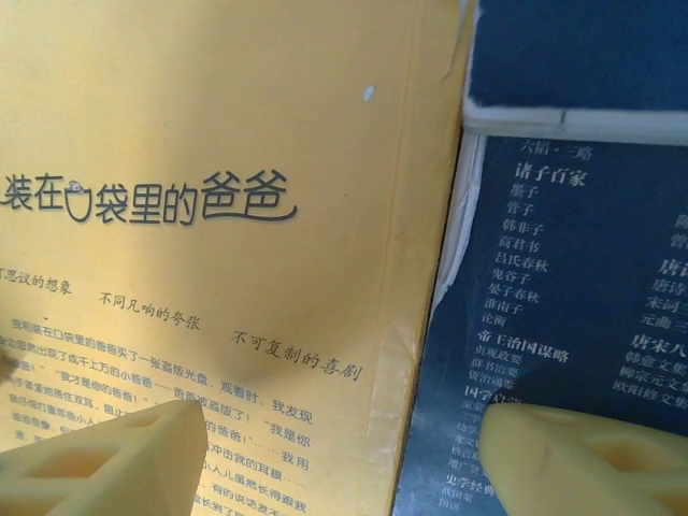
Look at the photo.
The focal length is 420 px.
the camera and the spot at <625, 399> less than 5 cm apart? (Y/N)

N

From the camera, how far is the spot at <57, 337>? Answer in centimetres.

12.6 cm

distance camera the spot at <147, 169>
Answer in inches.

3.9 in

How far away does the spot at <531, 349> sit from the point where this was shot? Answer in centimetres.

7.7 cm

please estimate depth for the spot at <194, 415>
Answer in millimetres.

88 mm

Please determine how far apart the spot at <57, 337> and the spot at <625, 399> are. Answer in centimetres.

14.7 cm

